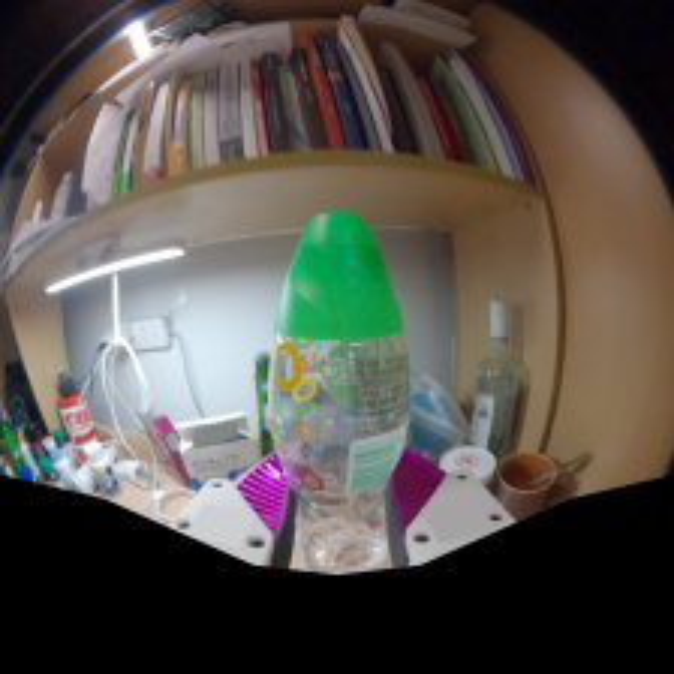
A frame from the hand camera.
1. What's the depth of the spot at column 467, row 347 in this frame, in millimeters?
The spot at column 467, row 347 sits about 495mm away.
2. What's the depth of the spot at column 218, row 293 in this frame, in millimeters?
The spot at column 218, row 293 sits about 551mm away.
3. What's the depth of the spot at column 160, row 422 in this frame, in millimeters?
The spot at column 160, row 422 sits about 353mm away.
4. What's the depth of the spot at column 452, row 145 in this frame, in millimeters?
The spot at column 452, row 145 sits about 256mm away.
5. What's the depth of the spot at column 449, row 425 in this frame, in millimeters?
The spot at column 449, row 425 sits about 394mm away.
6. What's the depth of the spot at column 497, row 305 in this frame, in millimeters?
The spot at column 497, row 305 sits about 328mm away.
